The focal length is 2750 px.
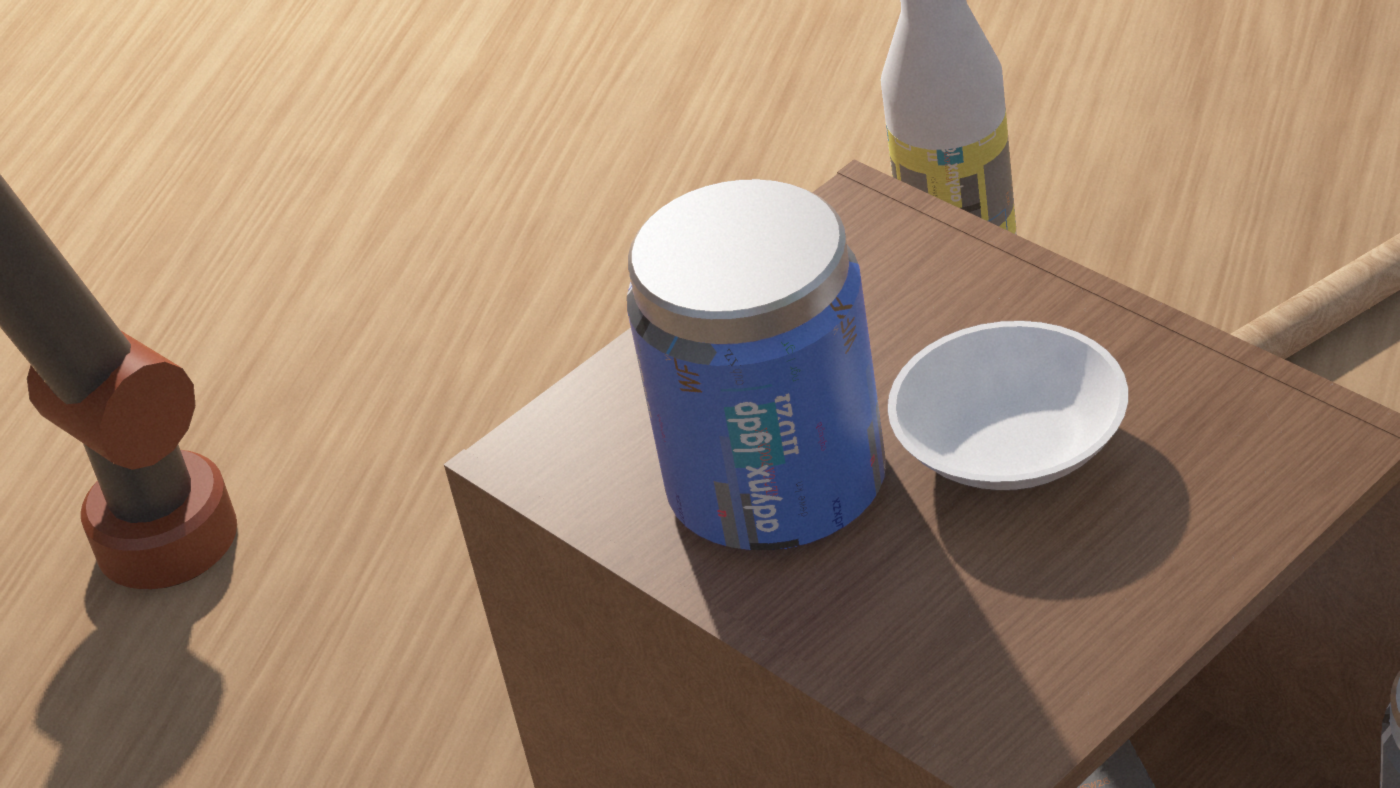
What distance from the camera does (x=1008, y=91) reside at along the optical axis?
1.574 metres

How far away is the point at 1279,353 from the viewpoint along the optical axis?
1.353m

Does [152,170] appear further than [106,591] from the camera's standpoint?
Yes

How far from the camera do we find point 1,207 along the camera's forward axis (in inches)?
47.56

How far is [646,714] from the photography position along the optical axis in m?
1.058

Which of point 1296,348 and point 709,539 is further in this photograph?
point 1296,348

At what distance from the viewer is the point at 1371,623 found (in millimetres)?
1074

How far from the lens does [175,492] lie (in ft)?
4.428

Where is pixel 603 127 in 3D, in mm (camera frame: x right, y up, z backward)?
(-56, 155, -1605)

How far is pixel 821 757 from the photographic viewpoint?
0.967 metres

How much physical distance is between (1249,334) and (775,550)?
432 mm

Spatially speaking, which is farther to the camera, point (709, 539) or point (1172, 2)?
point (1172, 2)

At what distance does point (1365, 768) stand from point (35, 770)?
0.603 meters

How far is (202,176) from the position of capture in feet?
5.338

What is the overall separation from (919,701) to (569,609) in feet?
0.564

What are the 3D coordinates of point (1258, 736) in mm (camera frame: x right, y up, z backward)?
(239, -146, -1176)

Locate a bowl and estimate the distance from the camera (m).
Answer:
[1008,404], 1.038 m

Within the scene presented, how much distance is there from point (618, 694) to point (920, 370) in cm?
17.2
